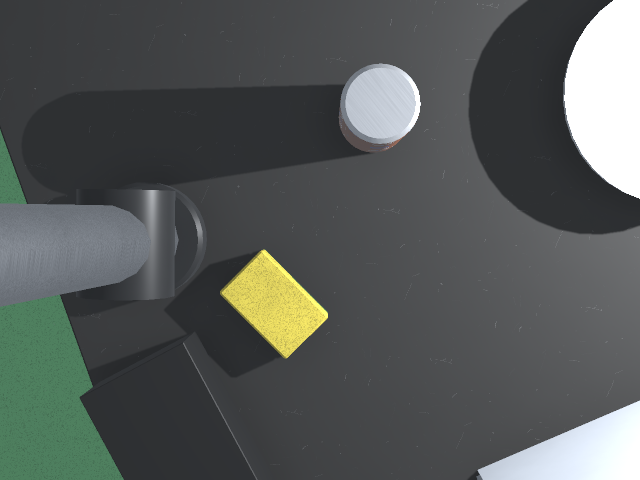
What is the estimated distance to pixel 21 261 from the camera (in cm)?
51.7

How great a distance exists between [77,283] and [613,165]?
50.5 cm

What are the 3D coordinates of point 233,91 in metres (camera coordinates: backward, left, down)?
(-0.864, 0.083, -0.142)

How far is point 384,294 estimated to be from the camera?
2.852 feet

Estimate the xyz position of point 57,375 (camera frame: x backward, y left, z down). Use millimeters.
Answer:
(-1572, 457, 236)

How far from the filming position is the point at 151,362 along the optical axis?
0.799m

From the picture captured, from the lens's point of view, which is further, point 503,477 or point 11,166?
point 11,166

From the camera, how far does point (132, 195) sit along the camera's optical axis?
719mm

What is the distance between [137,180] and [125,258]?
205 millimetres

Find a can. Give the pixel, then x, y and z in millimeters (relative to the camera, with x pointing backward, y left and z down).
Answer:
(378,107), at (-742, -48, -109)

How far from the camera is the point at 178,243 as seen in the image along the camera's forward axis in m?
0.834

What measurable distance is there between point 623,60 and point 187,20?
41.6 centimetres

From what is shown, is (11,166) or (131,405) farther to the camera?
(11,166)

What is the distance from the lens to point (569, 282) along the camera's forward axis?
86.7 centimetres

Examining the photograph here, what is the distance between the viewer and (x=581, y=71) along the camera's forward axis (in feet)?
2.751

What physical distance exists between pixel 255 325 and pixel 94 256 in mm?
253

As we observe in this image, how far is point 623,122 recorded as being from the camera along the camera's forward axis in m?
0.858
